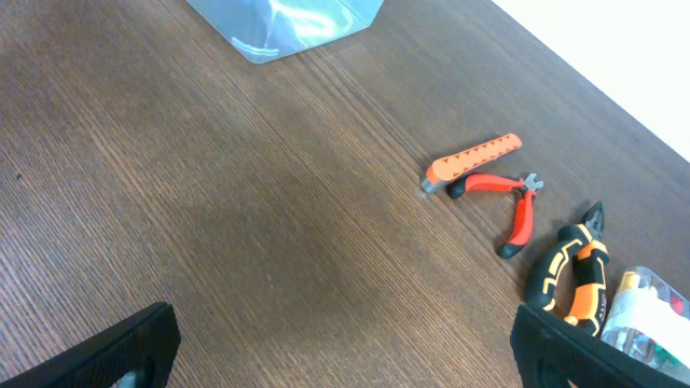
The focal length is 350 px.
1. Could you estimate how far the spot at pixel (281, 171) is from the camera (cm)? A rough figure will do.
24 centimeters or so.
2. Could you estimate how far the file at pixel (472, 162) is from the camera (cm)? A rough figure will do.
29 centimeters or so.
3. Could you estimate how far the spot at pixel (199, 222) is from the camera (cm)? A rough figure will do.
20 centimeters or so.
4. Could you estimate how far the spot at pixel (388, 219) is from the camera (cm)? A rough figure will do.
25 centimeters or so.
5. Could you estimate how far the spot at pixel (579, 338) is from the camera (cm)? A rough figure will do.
7 centimeters or so.
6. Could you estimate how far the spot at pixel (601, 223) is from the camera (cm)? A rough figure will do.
31 centimeters or so.
